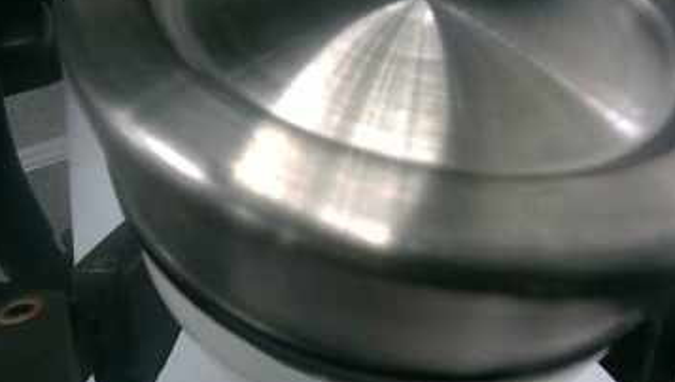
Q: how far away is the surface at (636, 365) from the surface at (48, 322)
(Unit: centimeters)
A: 9.8 centimetres.
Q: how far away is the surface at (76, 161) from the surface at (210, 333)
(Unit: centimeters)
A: 21.8 centimetres.
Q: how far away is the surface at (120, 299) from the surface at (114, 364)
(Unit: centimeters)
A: 1.3 centimetres.
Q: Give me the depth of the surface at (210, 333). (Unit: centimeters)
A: 7.5 centimetres.
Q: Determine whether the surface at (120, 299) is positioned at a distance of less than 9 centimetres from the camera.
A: Yep.
